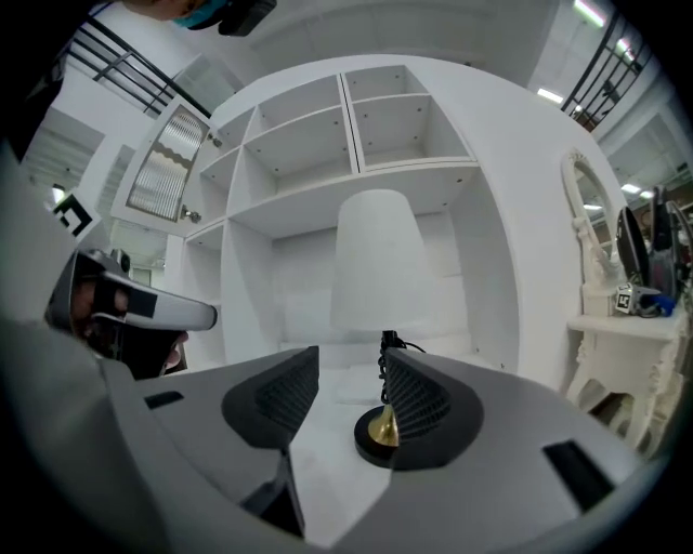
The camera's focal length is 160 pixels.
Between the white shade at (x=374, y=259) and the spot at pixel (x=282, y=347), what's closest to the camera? the white shade at (x=374, y=259)
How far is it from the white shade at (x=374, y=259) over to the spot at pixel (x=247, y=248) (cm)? about 51.0 centimeters
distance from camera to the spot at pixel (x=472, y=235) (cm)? about 40.9 centimeters
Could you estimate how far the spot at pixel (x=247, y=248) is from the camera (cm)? about 51.8 centimeters
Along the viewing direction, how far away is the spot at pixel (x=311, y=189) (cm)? about 38.5 centimeters
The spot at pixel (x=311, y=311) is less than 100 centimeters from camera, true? yes
